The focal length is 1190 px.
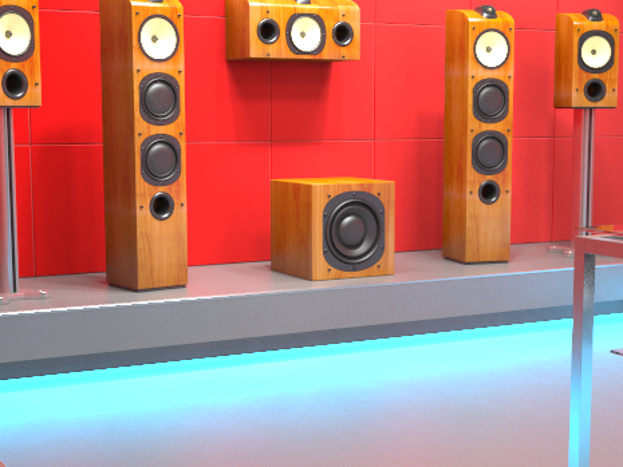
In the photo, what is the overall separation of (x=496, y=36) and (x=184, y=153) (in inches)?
56.2

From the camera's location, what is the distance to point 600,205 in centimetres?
583

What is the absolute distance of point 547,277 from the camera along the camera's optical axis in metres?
4.70

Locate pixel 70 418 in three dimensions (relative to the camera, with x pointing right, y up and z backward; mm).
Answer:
(-694, -533, -3417)

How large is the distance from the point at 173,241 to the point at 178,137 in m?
0.37

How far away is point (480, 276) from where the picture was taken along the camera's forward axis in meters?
4.54

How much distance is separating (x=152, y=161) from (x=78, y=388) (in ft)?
2.75

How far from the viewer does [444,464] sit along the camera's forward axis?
295 centimetres

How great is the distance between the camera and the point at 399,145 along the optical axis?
17.2 feet

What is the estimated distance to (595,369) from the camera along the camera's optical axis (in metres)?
4.02

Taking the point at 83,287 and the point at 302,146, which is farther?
the point at 302,146

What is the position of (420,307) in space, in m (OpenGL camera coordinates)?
(0.41, -0.28, -4.43)

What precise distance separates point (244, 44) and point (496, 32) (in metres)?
1.02

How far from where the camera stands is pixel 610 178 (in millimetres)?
5842

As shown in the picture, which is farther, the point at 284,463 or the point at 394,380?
the point at 394,380

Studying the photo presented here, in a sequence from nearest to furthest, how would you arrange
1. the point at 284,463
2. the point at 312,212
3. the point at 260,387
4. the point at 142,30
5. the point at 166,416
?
the point at 284,463 < the point at 166,416 < the point at 260,387 < the point at 142,30 < the point at 312,212

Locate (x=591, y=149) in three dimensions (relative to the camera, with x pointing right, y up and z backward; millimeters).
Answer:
(1205, 362, -5105)

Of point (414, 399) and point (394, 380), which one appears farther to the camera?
point (394, 380)

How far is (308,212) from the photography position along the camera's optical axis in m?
4.40

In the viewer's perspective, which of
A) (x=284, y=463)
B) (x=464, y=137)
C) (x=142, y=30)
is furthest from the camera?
(x=464, y=137)

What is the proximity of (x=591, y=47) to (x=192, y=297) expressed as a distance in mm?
2147

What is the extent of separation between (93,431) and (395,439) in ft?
2.74

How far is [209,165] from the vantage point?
4.83m
